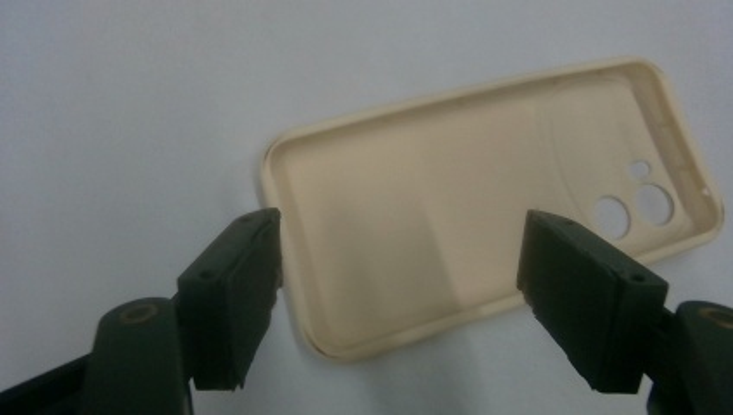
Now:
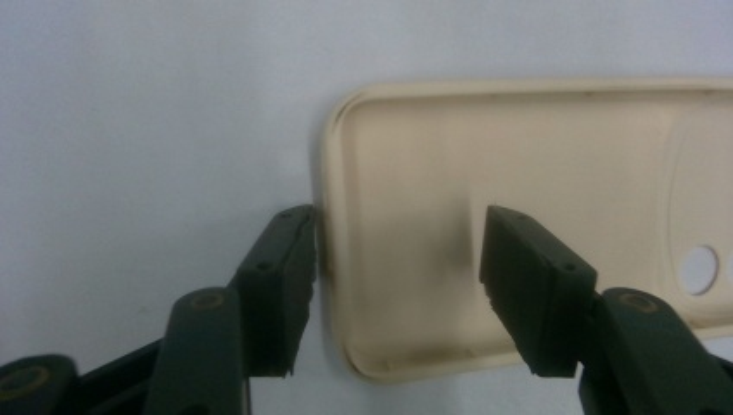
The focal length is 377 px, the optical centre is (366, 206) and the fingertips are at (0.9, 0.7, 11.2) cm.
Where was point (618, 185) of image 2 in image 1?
[511, 166]
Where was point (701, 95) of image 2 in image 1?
[551, 85]
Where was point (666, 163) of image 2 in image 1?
[544, 140]
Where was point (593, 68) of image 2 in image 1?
[458, 84]
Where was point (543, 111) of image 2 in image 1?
[430, 123]
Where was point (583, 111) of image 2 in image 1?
[461, 116]
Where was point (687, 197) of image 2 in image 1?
[573, 161]
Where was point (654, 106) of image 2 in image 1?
[516, 101]
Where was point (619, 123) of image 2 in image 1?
[493, 119]
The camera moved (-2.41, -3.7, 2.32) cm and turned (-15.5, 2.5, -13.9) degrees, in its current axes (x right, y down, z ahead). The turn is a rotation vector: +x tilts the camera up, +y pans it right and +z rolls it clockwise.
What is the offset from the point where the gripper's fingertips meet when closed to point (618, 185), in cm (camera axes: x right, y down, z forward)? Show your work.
Same point in image 1: (511, 166)
Lens distortion: small
Without the rotation = (511, 166) rotated by (15.5, -2.5, 13.9) degrees = (518, 97)
Shift in x = 518 - 618 = -100 px
Pixels from centre = 518 - 366 = 152 px
Depth = (focal length * move right - pixels from centre * move ahead) / shift = (377 * (-2.41) - 152 * 2.32) / (-100) = (-908.57 - 352.64) / (-100) = -1261.21 / (-100) = 12.6 cm
Right of the camera = (x - centre x) * depth / focal length = (618 - 366) * 12.6 / 377 = 8.4 cm
Down from the camera = (y - centre y) * depth / focal length = (185 - 206) * 12.6 / 377 = -0.7 cm
From the fingertips = (right, down, depth) - fingertips = (8.4, -0.7, 12.6) - (0.9, 0.7, 11.2) = (7.5, -1.4, 1.4) cm
Would the fingertips close on that exact spot? no
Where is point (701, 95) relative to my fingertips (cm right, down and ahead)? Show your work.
Same point in image 1: (551, 85)
Lens distortion: small
Without the rotation = (551, 85) rotated by (15.5, -2.5, 13.9) degrees = (590, 18)
Shift in x = 590 - 701 = -111 px
Pixels from centre = 590 - 366 = 224 px
Depth = (focal length * move right - pixels from centre * move ahead) / shift = (377 * (-2.41) - 224 * 2.32) / (-111) = (-908.57 - 519.68) / (-111) = -1428.25 / (-111) = 12.9 cm
Right of the camera = (x - centre x) * depth / focal length = (701 - 366) * 12.9 / 377 = 11.5 cm
Down from the camera = (y - centre y) * depth / focal length = (95 - 206) * 12.9 / 377 = -3.8 cm
From the fingertips = (right, down, depth) - fingertips = (11.5, -3.8, 12.9) - (0.9, 0.7, 11.2) = (10.6, -4.5, 1.7) cm
Would the fingertips close on that exact spot? no
